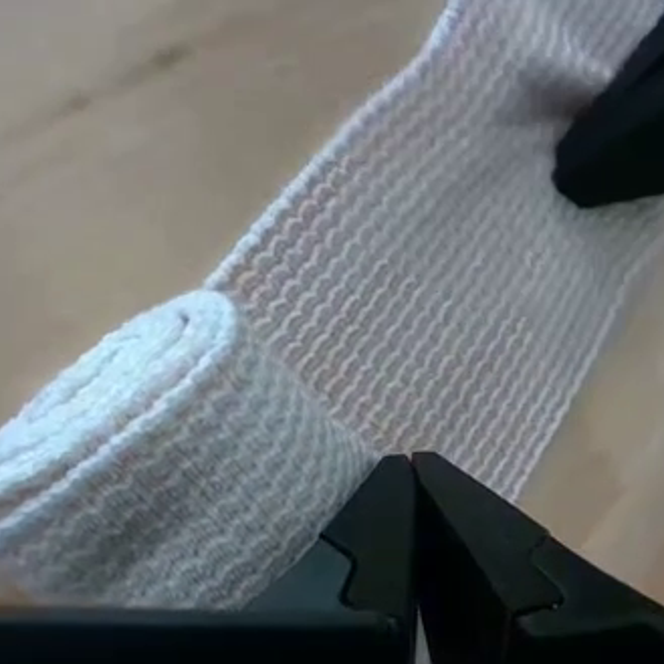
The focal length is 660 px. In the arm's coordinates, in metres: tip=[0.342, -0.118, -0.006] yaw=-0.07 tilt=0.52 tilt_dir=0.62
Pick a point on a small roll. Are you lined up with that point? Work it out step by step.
Small roll: at (154, 481)
Going straight down, the gripper lands at: (404, 483)
Gap right in the image ~ -0.041 m
Gap up in the image ~ 0.005 m
Image right, in the arm's axes = (cos(yaw), sin(yaw)) = (cos(-0.07), sin(-0.07)) = (0.998, -0.070)
Image up, in the arm's axes = (-sin(yaw), cos(yaw)) = (0.070, 0.998)
Move = gap right * image right + gap up * image up = -0.041 * (0.998, -0.070) + 0.005 * (0.070, 0.998) = (-0.041, 0.008) m
New position = tip + move = (0.342, -0.118) + (-0.041, 0.008) = (0.301, -0.110) m
Length of the move = sqrt((-0.041)**2 + 0.008**2) = 0.042 m
Lined up (within 0.02 m)? 0.042 >= 0.02, so no
